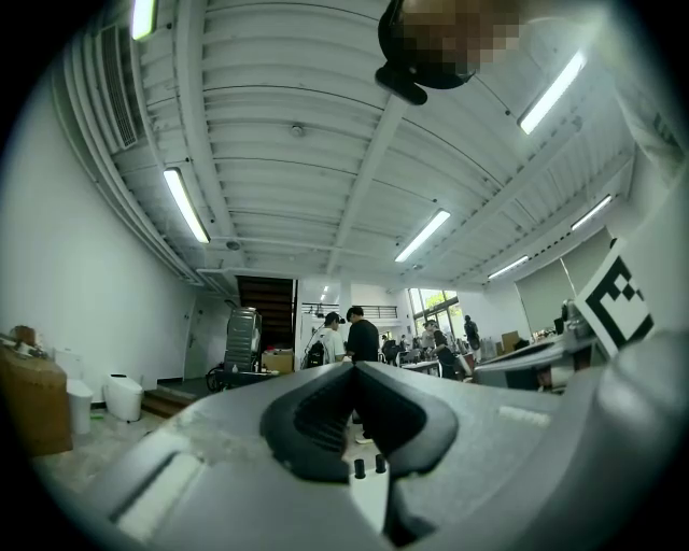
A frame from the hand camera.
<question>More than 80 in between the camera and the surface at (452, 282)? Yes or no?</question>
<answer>Yes.</answer>
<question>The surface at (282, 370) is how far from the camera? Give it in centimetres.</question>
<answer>It's about 225.1 cm away.</answer>
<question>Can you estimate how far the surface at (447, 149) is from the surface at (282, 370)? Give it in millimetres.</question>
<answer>3610 mm</answer>
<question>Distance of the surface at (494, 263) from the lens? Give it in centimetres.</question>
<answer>Its depth is about 322.4 cm.</answer>
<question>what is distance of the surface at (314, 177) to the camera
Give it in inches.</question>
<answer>The camera is 61.7 in from the surface at (314, 177).</answer>
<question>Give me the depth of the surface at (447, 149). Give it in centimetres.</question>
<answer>125.8 cm, roughly.</answer>
